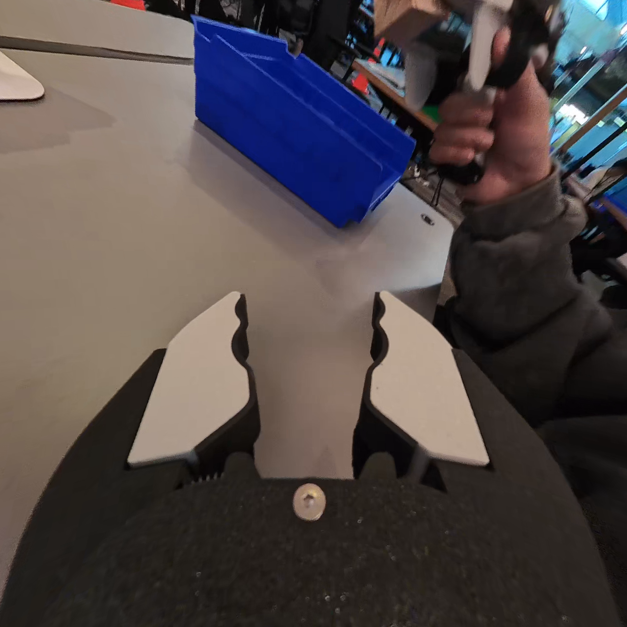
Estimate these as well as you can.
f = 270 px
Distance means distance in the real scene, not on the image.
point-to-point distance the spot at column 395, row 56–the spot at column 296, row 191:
5282 millimeters.
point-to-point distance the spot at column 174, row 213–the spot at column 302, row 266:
139 millimeters.
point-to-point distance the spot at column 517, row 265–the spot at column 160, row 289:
355 millimeters.
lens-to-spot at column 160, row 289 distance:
218 millimeters.
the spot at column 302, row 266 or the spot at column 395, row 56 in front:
The spot at column 302, row 266.
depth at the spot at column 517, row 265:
297 millimeters.
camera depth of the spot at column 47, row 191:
222 millimeters.
